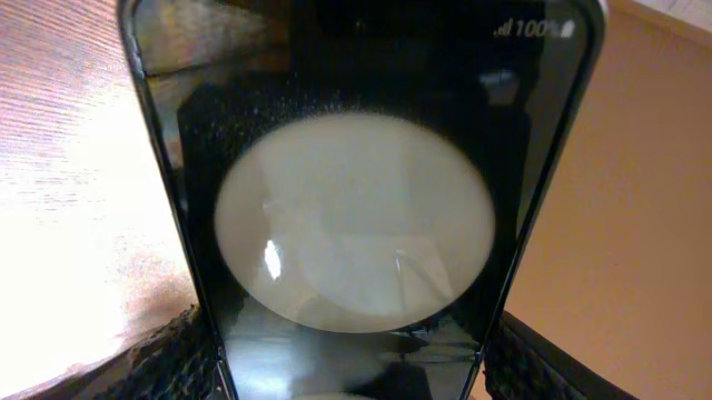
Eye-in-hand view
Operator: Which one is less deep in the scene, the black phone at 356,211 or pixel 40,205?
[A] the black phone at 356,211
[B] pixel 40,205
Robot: [A]
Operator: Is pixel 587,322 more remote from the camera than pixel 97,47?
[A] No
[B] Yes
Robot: [B]
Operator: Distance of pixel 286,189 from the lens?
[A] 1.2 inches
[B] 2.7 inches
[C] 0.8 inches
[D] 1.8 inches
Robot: [B]
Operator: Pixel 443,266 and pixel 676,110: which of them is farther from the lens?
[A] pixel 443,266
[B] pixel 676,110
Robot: [B]
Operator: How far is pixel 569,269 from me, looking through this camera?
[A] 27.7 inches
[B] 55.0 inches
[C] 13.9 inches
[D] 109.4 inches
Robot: [A]
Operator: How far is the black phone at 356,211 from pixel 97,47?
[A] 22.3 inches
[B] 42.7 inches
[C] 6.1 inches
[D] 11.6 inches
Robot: [C]
